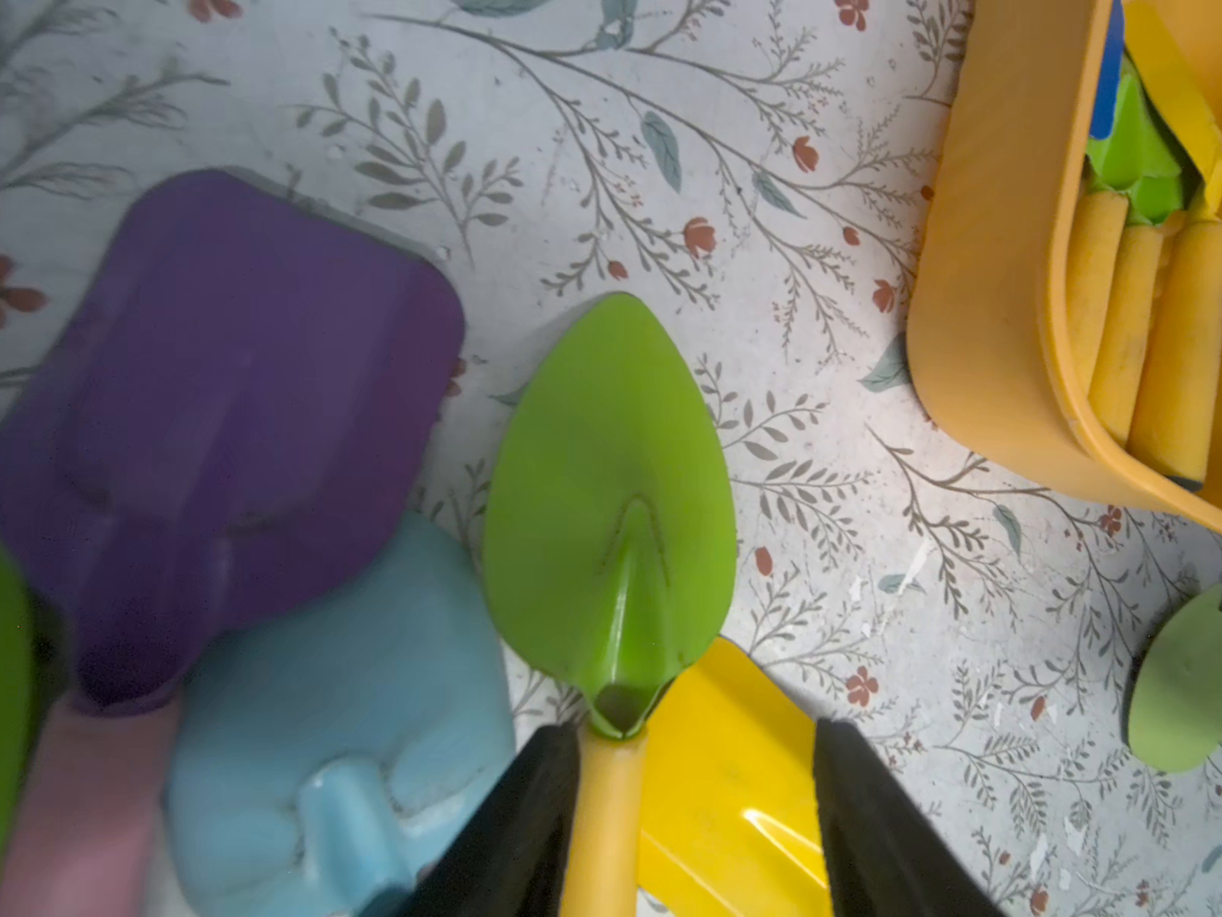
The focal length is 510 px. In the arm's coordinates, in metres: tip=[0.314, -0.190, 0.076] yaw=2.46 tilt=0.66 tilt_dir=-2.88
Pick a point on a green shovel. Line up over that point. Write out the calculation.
Green shovel: pixel (610, 510)
Spot straight below the gripper: (626, 678)
Error right in the picture ≈ -0.004 m
Error up in the picture ≈ 0.039 m
Picture right, in the arm's axes = (cos(yaw), sin(yaw)) = (cos(2.46), sin(2.46)) = (-0.777, 0.630)
Picture up, in the arm's axes = (-sin(yaw), cos(yaw)) = (-0.630, -0.777)
Move = error right · picture right + error up · picture up = -0.004 · (-0.777, 0.630) + 0.039 · (-0.630, -0.777) = (-0.021, -0.033) m
New position = tip + move = (0.314, -0.190) + (-0.021, -0.033) = (0.293, -0.223) m
Distance to move = √((-0.021)² + (-0.033)²) = 0.039 m
Lined up before moving (within 0.02 m)? 0.039 ≥ 0.02, so no
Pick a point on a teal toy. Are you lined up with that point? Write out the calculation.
Teal toy: pixel (346, 746)
Spot straight below the gripper: (626, 678)
Error right in the picture ≈ -0.061 m
Error up in the picture ≈ -0.009 m
Picture right, in the arm's axes = (cos(yaw), sin(yaw)) = (cos(2.46), sin(2.46)) = (-0.777, 0.630)
Picture up, in the arm's axes = (-sin(yaw), cos(yaw)) = (-0.630, -0.777)
Move = error right · picture right + error up · picture up = -0.061 · (-0.777, 0.630) + (-0.009) · (-0.630, -0.777) = (0.053, -0.031) m
New position = tip + move = (0.314, -0.190) + (0.053, -0.031) = (0.367, -0.221) m
Distance to move = √(0.053² + (-0.031)²) = 0.061 m
Lined up (within 0.02 m)? 0.061 ≥ 0.02, so no
